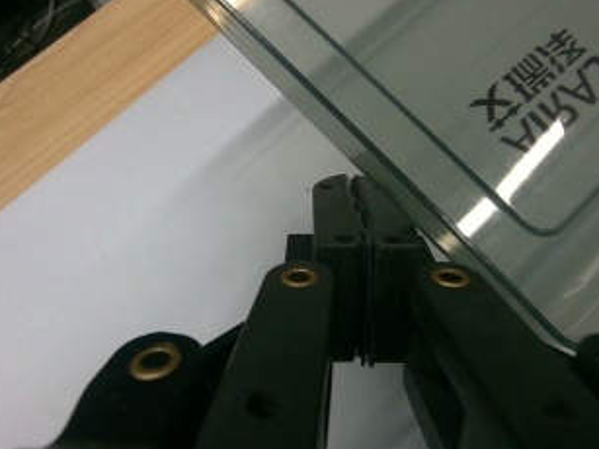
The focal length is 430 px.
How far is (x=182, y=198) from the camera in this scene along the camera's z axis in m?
0.136

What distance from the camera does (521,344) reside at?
2.32 inches

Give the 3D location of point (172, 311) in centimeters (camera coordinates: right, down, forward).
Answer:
(-3.5, 2.4, 12.0)

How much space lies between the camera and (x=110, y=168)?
0.148 m

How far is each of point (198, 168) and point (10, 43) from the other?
1698 millimetres

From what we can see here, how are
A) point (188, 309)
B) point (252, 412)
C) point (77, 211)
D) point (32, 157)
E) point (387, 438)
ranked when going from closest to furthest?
point (252, 412) → point (387, 438) → point (188, 309) → point (77, 211) → point (32, 157)

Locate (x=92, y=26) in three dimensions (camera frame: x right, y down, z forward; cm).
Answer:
(-10.5, -10.1, 22.1)

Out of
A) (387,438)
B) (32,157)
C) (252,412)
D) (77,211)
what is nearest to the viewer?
(252,412)

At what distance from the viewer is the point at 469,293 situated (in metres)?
0.071

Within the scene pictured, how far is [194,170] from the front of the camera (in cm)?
13.9

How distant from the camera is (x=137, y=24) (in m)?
0.213

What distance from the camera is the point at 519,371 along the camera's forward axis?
0.054m

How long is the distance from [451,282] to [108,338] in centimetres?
9.6

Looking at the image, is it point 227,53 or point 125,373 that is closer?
point 125,373

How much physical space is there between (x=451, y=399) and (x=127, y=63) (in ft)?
0.651

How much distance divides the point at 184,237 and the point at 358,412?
7.0 centimetres

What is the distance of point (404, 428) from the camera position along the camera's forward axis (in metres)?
0.093

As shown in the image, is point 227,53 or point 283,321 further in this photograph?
point 227,53

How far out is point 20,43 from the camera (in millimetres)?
1431

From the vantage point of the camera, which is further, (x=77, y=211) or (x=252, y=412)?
(x=77, y=211)

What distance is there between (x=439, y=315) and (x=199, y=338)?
0.070 meters

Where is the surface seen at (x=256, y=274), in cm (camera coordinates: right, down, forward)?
(-1.2, 1.4, 11.8)
